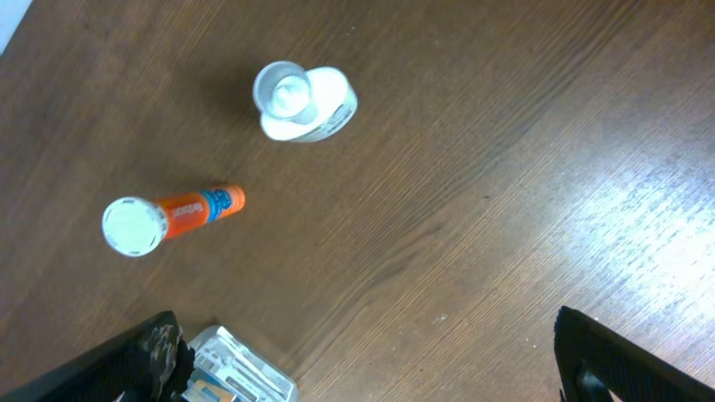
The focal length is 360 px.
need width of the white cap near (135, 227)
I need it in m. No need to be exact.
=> 0.04 meters
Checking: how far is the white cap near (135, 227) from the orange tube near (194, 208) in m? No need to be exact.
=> 0.05 meters
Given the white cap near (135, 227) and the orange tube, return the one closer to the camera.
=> the white cap
